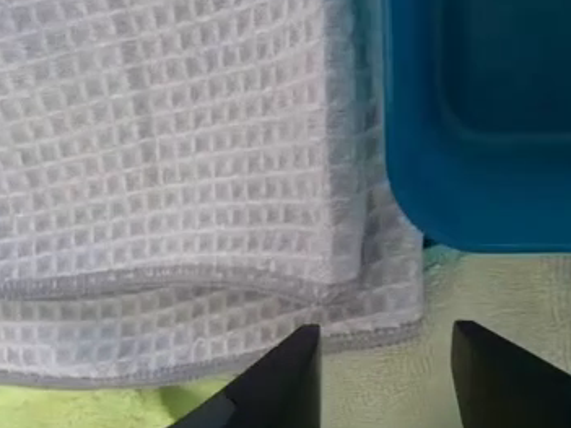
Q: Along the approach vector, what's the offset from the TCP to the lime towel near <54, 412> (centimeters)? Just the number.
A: 9.7
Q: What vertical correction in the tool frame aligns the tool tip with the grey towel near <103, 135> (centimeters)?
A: up by 3.4
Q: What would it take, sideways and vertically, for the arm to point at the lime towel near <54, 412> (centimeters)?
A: left by 13.5, down by 9.0
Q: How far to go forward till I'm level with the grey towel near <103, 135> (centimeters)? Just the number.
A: 6.9
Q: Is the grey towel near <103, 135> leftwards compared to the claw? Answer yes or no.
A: Yes.
